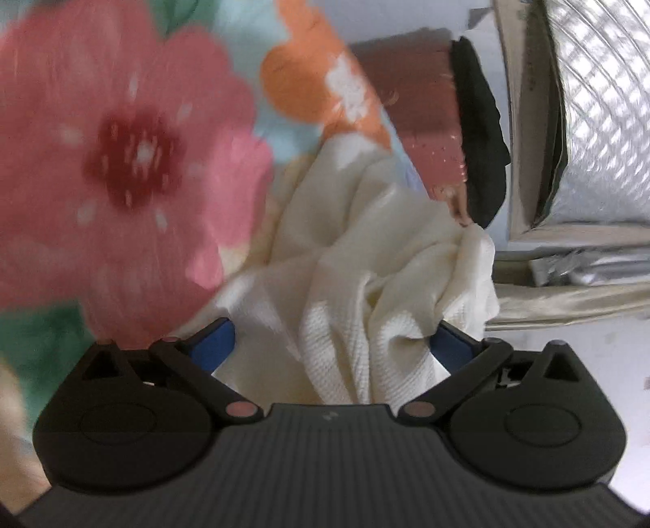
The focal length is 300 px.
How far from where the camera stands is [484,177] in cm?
47.1

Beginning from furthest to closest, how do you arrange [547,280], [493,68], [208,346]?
[547,280] → [493,68] → [208,346]

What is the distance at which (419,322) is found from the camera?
0.126 m

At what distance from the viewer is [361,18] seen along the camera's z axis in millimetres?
457

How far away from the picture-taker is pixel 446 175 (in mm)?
426

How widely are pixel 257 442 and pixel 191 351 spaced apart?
0.053 m

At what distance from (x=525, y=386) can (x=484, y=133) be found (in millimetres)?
485

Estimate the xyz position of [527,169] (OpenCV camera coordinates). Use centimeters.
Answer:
(60.0, -25.4, 74.6)

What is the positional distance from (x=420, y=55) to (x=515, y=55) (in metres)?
0.222

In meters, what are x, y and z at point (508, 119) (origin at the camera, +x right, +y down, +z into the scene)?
(0.446, -0.333, 0.607)

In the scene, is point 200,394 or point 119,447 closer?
point 119,447

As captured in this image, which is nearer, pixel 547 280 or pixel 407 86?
pixel 407 86

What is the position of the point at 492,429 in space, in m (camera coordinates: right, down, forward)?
(0.034, 0.037, 0.049)

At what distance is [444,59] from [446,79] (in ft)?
0.220

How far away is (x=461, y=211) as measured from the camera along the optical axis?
49.1 centimetres

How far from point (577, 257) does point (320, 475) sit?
4.899 ft

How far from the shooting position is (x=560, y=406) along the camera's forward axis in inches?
1.95

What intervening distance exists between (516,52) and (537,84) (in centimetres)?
10.2

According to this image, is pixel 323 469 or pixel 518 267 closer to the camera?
pixel 323 469

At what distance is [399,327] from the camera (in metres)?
0.125

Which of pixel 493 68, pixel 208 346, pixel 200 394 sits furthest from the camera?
pixel 493 68

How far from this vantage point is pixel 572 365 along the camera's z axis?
0.065 meters

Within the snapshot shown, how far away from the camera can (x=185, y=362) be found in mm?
78
